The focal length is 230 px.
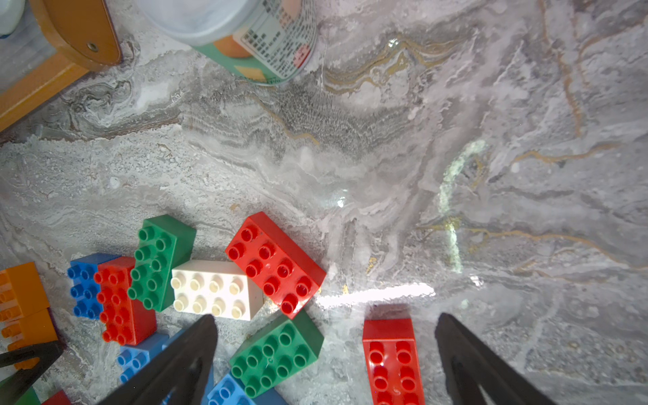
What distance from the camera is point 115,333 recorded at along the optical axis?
192 mm

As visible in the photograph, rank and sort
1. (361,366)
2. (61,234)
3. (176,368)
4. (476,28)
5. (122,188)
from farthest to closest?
(61,234) > (122,188) > (361,366) > (476,28) > (176,368)

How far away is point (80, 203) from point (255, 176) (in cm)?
18.4

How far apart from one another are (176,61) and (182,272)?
14.7 cm

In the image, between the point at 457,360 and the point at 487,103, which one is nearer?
the point at 457,360

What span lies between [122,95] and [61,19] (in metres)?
0.049

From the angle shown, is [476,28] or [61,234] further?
[61,234]

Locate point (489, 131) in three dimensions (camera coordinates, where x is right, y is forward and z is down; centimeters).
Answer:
(9.3, 12.9, -3.5)

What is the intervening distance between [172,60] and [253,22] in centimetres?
11.8

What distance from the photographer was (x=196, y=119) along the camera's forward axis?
0.565 ft

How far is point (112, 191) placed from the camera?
200mm

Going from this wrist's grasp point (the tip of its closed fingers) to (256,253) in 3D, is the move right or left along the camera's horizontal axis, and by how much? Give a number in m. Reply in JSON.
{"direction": "left", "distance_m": 0.046}

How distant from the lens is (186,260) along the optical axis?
0.184m

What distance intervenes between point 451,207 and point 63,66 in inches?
10.99

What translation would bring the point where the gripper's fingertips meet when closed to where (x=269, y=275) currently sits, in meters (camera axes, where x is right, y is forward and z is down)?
(-0.037, 0.056, -0.003)

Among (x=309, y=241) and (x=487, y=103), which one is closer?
(x=487, y=103)

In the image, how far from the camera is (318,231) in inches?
6.29

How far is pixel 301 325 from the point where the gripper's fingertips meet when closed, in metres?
0.071

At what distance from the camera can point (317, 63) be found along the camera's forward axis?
0.146m

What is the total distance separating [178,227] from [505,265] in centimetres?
22.5

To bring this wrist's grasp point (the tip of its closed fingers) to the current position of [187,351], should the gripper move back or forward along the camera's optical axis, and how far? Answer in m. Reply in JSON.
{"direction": "back", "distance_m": 0.018}

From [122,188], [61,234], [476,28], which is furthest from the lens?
[61,234]

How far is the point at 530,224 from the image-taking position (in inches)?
5.09

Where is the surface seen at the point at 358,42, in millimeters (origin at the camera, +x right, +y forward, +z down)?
(21, 139, -89)

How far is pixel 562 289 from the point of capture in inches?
5.08

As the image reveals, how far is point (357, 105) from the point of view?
144 mm

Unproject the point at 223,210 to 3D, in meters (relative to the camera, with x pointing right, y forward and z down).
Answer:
(-0.078, 0.176, 0.009)
